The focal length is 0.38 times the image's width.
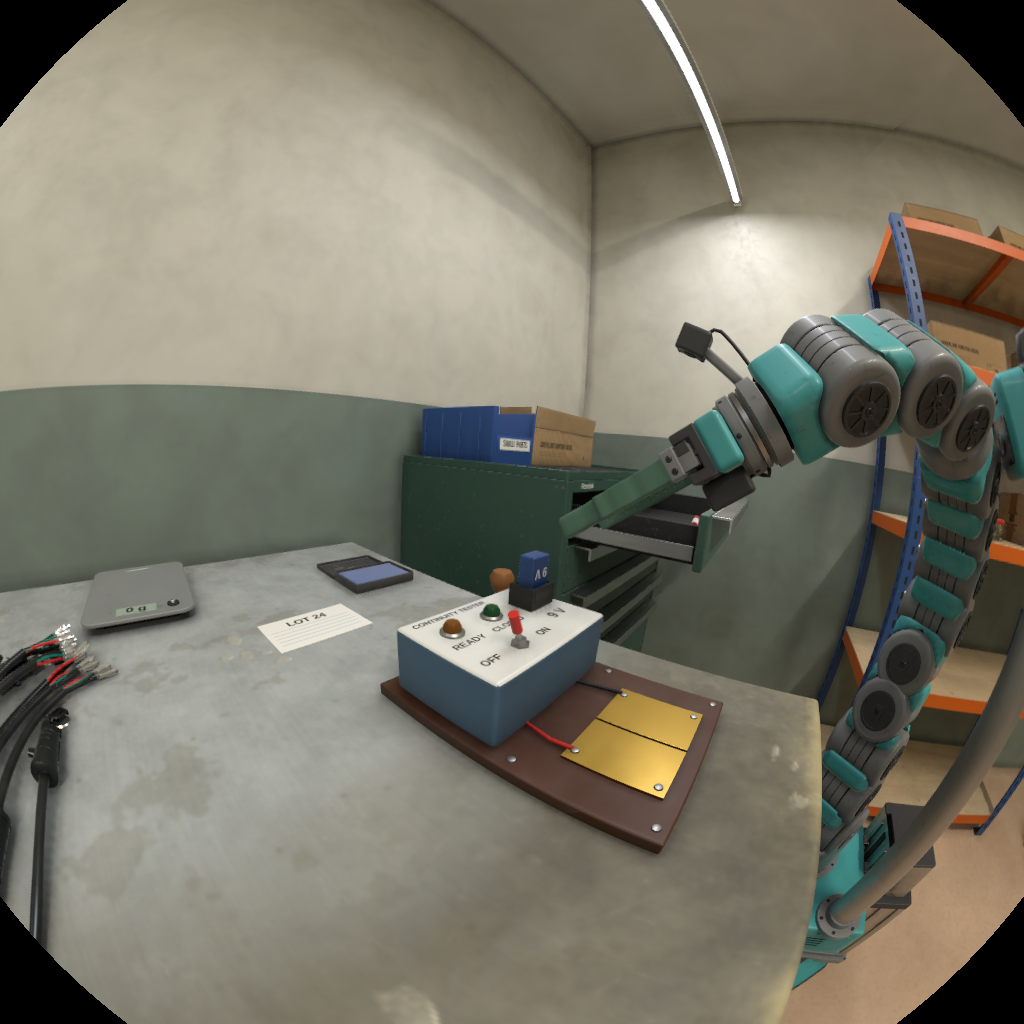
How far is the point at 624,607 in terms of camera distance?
896 mm

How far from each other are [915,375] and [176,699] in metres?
0.613

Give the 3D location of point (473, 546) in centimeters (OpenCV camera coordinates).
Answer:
(-7.9, 7.1, 78.8)

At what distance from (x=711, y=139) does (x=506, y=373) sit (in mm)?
1129

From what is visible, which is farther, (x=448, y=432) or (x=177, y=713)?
(x=448, y=432)

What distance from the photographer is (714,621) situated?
1317mm

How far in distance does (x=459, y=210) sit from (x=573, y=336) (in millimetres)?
722

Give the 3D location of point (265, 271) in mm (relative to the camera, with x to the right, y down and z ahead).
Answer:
(-485, -473, 546)

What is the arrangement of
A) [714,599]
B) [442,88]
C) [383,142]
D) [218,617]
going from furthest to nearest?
[714,599] → [442,88] → [383,142] → [218,617]

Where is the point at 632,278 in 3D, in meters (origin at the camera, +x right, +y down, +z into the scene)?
(0.514, -0.996, 1.383)

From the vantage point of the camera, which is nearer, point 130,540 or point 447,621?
point 447,621

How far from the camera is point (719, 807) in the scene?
18.2 cm

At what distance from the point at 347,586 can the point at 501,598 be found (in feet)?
0.930

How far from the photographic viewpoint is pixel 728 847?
0.147 meters

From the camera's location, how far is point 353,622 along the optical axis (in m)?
0.435

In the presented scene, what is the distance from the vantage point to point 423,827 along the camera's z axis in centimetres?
17.3

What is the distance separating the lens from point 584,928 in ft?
0.354

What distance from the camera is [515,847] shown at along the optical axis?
0.541ft

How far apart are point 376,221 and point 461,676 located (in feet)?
3.183

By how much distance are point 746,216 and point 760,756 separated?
5.807ft

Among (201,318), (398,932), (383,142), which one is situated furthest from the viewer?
(383,142)

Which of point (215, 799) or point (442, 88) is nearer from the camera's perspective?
point (215, 799)

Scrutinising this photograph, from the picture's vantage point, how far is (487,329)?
3.509ft
